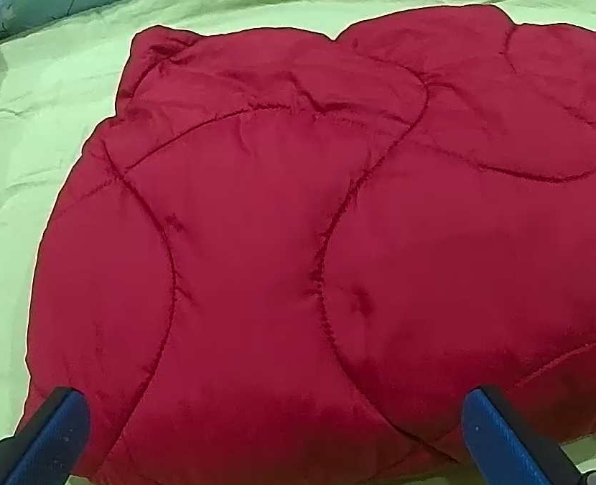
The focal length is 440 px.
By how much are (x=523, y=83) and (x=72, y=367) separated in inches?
10.63

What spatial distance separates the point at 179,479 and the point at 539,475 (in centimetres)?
14.3

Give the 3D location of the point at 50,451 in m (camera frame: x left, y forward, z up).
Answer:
(0.056, 0.081, -0.047)

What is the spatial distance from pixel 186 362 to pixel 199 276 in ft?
0.113

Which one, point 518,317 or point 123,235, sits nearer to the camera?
point 518,317

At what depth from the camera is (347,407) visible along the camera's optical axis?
0.492 feet

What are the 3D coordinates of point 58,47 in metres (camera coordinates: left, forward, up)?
(0.297, 0.463, 0.249)

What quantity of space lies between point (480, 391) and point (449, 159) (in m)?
0.114

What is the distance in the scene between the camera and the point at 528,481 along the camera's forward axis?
0.070 m

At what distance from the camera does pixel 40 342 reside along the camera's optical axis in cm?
17.2

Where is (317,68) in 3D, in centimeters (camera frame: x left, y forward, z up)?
(-1.2, 24.0, 9.9)

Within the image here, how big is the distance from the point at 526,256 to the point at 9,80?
1.858ft

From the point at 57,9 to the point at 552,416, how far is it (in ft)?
2.172

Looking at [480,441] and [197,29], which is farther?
[197,29]

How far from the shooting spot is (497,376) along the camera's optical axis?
0.478ft

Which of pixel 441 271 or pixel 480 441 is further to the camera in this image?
pixel 441 271

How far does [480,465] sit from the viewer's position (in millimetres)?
94

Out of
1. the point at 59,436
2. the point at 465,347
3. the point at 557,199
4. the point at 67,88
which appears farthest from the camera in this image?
the point at 67,88

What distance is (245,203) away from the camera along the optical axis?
184 millimetres

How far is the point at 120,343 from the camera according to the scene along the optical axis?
164 mm

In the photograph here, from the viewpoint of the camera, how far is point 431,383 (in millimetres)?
147

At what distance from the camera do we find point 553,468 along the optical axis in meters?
0.069

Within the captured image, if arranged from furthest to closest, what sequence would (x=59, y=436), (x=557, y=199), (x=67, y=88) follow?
(x=67, y=88) → (x=557, y=199) → (x=59, y=436)
